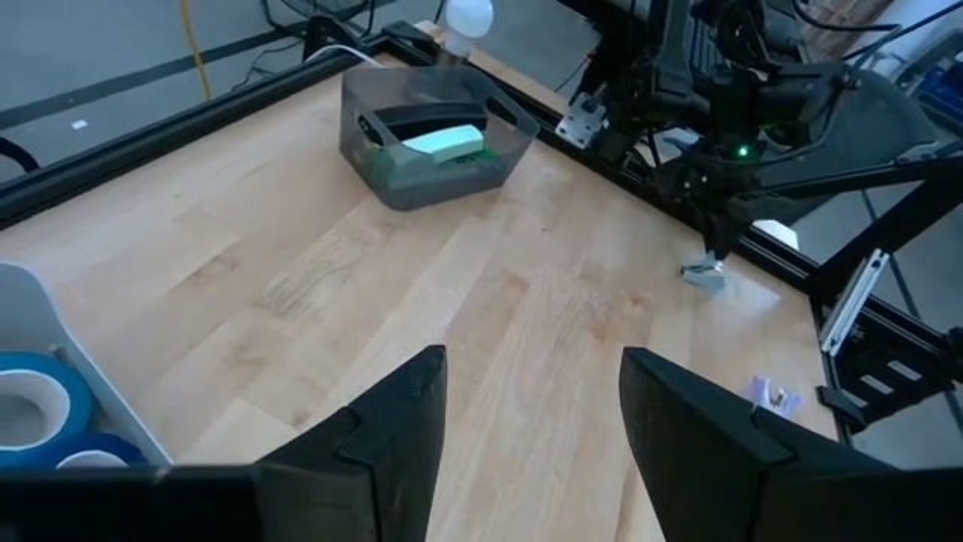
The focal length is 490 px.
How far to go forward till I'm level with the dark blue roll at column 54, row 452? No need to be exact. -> For the fingertips to be even with the dark blue roll at column 54, row 452, the arm must advance 97 millimetres.
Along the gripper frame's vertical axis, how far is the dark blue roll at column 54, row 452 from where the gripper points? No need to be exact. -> In the eye-in-hand camera, the up/down gap between the gripper's aim and the dark blue roll at column 54, row 452 is 108 millimetres down.
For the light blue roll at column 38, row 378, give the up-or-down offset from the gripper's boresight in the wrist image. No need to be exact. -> In the gripper frame, the vertical correction needed to align with the light blue roll at column 38, row 378 is 85 millimetres down.
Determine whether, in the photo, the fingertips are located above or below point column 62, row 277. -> In the photo, the fingertips are below point column 62, row 277.
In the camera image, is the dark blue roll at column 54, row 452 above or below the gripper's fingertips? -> In the camera image, the dark blue roll at column 54, row 452 is below the gripper's fingertips.
